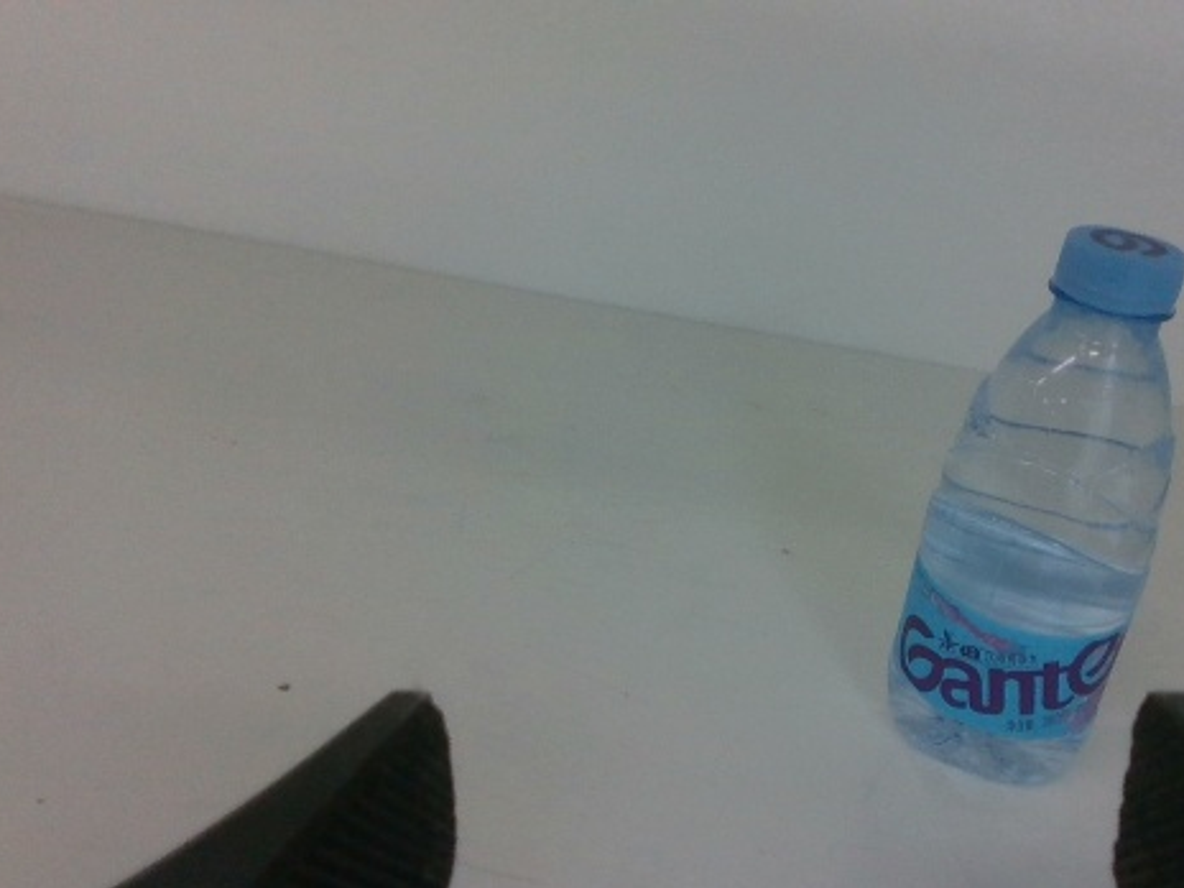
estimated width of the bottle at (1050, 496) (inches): 2.4
